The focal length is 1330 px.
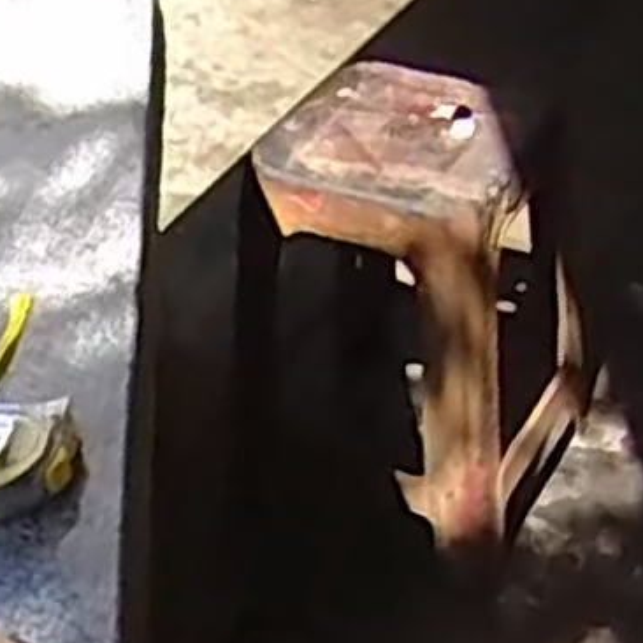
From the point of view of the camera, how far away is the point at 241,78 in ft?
7.90

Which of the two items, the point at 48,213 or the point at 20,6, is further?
the point at 20,6

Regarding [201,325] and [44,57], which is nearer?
[44,57]

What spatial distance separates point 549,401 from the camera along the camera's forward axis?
147.9 cm

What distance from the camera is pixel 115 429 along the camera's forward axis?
0.71 m

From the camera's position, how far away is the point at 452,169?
127.0 cm

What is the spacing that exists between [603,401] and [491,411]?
348mm

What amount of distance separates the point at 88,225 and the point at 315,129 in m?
0.51

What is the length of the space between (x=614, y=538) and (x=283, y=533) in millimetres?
376

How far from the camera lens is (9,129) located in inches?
39.65

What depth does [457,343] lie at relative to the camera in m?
1.30

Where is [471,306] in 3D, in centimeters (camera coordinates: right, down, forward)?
(14.4, -1.5, 128.0)

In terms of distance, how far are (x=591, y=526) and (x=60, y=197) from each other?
82.9cm

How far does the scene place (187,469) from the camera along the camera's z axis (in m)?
1.34

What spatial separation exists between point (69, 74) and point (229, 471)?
47.0 cm

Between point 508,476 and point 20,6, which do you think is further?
point 508,476

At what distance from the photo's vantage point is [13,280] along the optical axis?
0.84 meters

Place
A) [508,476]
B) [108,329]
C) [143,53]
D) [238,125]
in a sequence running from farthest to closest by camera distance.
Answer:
[238,125] → [508,476] → [143,53] → [108,329]

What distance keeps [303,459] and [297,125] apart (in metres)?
0.34

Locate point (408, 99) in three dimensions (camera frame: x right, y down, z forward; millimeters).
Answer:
(92, -236, 1409)

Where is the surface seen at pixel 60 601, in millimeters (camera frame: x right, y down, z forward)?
(-125, 134, 636)

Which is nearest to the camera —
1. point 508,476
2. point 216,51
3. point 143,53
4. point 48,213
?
point 48,213

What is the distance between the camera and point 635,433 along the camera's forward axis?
1.61 m
